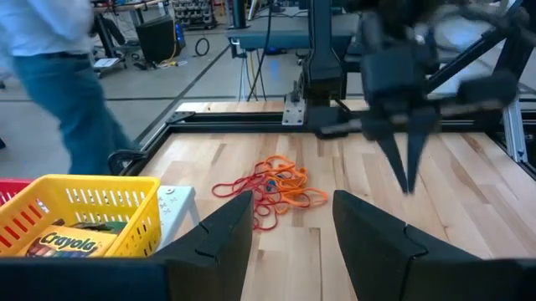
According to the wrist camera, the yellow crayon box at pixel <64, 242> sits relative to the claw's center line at 72 millimetres down.
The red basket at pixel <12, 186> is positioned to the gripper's left.
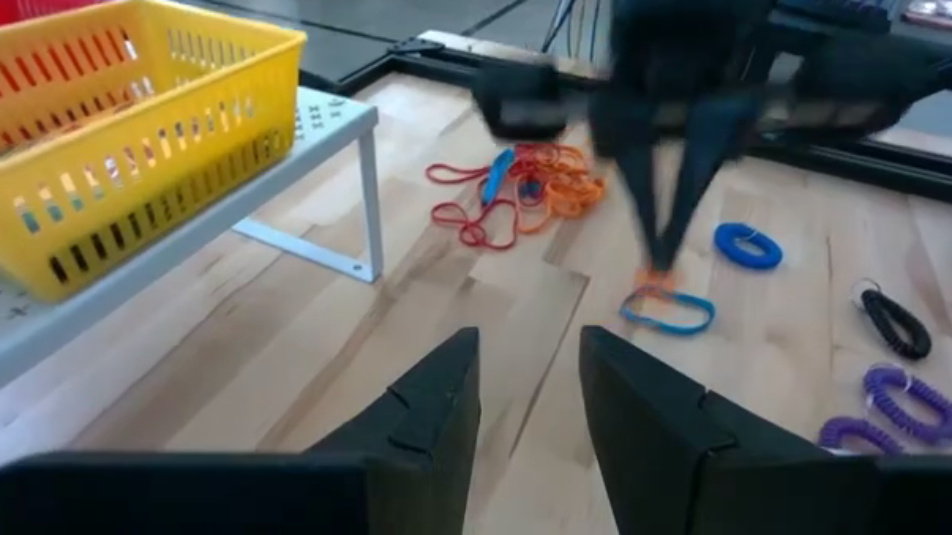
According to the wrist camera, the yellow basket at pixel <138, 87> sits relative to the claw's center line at 48 millimetres up.
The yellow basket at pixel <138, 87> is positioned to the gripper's left.
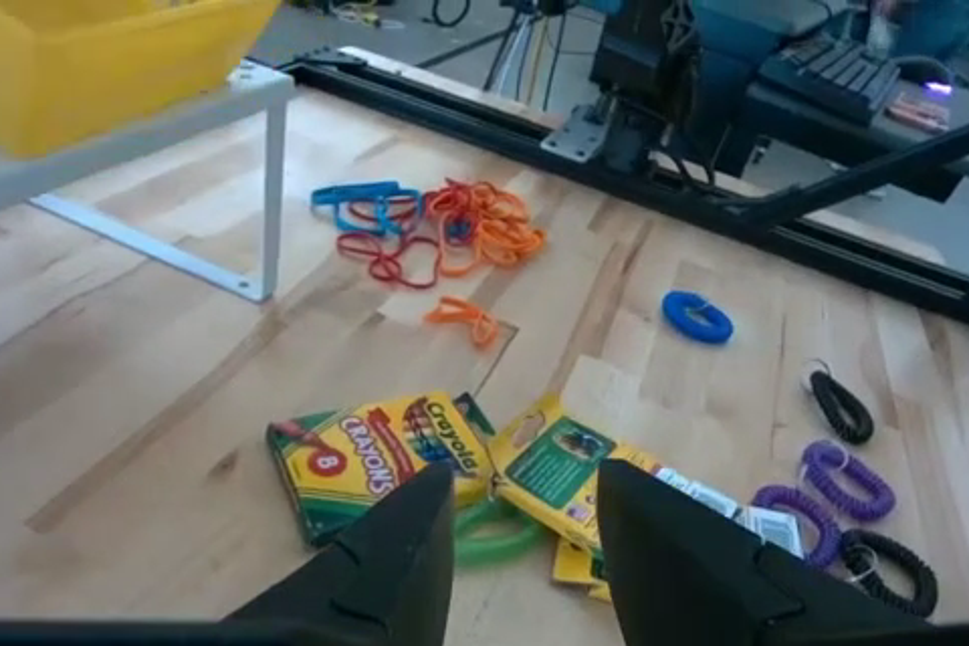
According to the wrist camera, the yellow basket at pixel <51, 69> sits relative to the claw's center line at 75 millimetres up.
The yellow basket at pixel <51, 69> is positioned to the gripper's left.
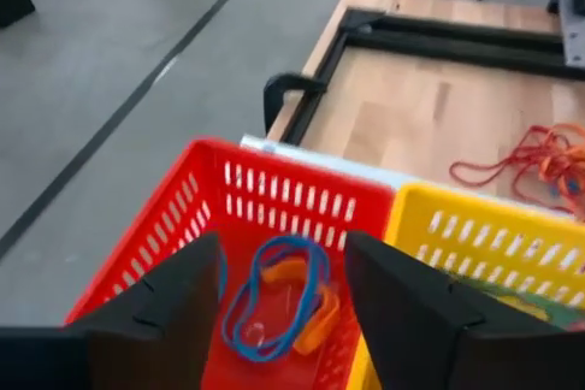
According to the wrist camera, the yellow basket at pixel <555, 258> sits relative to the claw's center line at 38 millimetres down.
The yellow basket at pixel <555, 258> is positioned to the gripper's right.
